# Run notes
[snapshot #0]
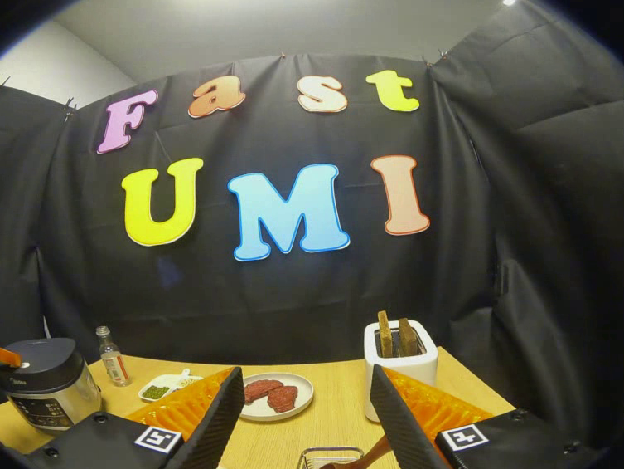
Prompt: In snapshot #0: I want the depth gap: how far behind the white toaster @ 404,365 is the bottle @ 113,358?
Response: Approx. 0.138 metres

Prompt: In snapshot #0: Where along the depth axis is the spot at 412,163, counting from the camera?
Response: Approx. 0.855 metres

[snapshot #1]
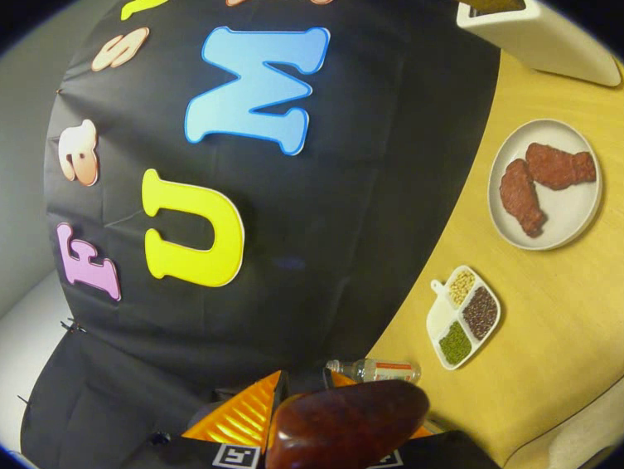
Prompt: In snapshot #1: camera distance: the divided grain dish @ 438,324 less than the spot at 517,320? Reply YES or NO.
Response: NO

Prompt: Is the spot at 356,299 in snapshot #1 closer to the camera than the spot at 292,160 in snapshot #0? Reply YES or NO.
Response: YES

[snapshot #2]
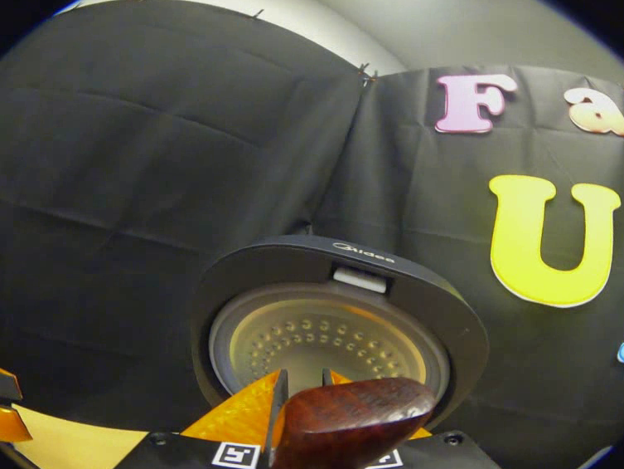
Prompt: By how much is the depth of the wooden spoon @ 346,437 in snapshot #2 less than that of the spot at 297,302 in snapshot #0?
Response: 0.711 metres

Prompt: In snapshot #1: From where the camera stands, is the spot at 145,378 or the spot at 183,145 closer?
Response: The spot at 183,145

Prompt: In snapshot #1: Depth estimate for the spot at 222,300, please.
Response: Approx. 0.655 metres

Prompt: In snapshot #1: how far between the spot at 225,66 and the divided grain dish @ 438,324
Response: Approx. 0.748 metres

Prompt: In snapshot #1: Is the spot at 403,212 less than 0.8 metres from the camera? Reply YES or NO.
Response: YES

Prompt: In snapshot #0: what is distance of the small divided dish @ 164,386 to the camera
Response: Approx. 0.495 metres

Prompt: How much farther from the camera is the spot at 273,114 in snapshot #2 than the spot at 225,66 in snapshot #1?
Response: 0.361 metres

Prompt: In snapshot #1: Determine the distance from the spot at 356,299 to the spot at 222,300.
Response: Approx. 0.350 metres

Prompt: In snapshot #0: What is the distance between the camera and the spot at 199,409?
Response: Approx. 0.079 metres

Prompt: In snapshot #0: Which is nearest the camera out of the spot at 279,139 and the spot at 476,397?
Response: The spot at 476,397

